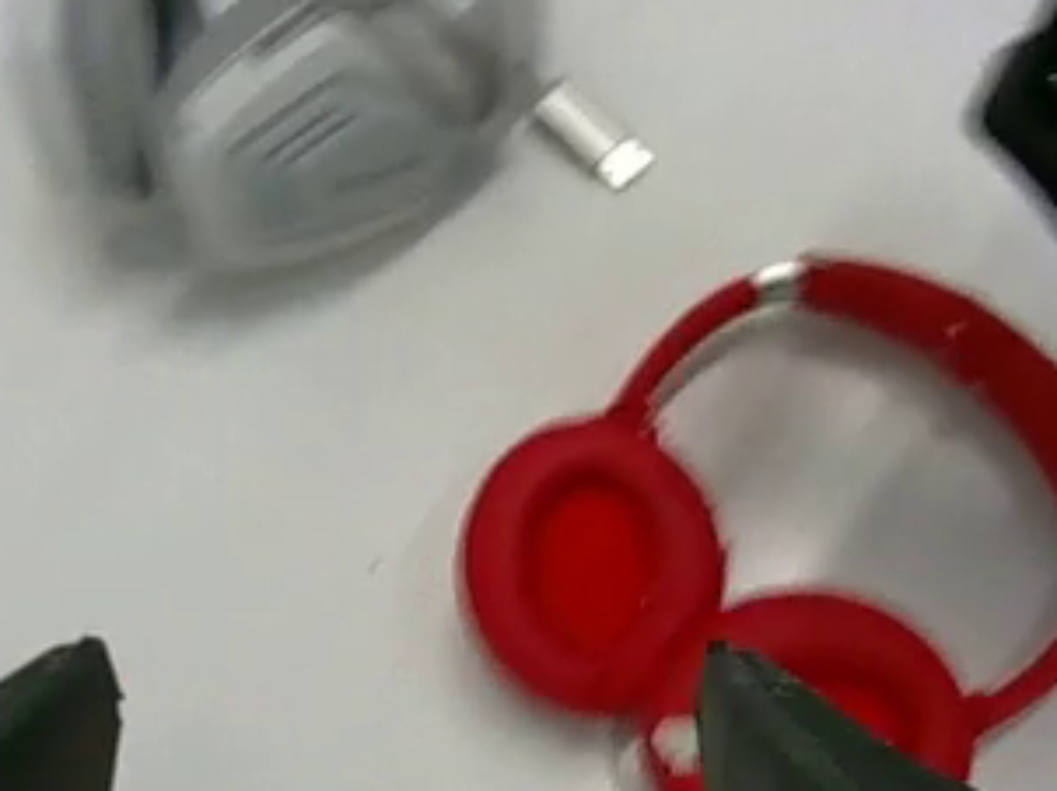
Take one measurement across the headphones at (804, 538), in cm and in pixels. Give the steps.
Actual span ≈ 15.6 cm
Edges: (638, 372), (995, 729)
Span in pixels = √((995 - 638)² + (729 - 372)²) = 505 px
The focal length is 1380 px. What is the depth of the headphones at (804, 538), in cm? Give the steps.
Distance from the camera = focal length × actual span / span in pixels = 1380 × 15.6 / 505 = 42.6 cm
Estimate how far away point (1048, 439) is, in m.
0.43
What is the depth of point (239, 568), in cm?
48.3
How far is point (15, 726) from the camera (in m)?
0.12
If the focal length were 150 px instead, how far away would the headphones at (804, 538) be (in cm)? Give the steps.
Distance from the camera = focal length × actual span / span in pixels = 150 × 15.6 / 505 = 4.6 cm
